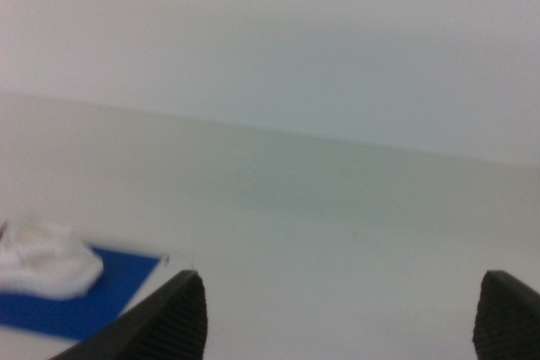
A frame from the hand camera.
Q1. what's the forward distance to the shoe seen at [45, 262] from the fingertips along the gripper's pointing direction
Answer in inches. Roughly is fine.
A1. 8 inches

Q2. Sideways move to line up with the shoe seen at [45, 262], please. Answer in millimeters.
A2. 223 millimeters to the left

